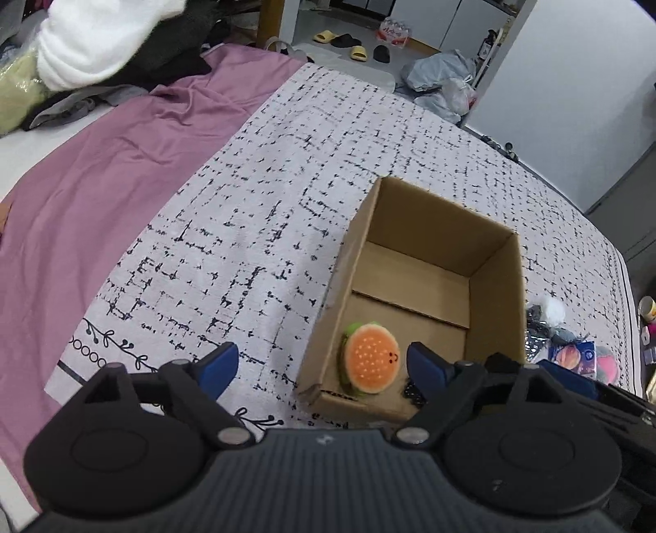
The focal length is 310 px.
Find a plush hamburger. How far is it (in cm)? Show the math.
Pixel: (371, 358)
Edge pixels: (369, 323), (371, 394)
Size in the image = sqrt((371 - 369)^2 + (394 - 323)^2) = 71 px
Physical size: about 5.9 cm
Distance = focal length * physical size / size in the image = 310 * 5.9 / 71 = 25.8 cm
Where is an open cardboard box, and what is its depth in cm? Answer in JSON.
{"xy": [357, 242], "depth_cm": 23.0}
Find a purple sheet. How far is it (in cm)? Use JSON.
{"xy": [82, 197], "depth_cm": 29.1}
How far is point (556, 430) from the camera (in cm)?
4.9
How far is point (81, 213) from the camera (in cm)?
28.1
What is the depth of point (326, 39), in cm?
156.7
